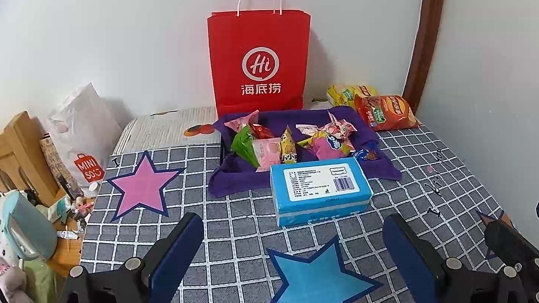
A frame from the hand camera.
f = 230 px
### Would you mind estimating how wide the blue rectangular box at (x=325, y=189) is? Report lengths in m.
0.099 m

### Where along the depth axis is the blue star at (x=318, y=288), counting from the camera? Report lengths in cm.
27.6 cm

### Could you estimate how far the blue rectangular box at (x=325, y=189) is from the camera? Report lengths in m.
0.354 m

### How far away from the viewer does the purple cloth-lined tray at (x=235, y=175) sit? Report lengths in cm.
39.4 cm

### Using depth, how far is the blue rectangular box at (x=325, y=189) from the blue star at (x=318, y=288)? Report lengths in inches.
6.0 in

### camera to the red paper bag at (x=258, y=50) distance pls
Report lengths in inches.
18.6 in

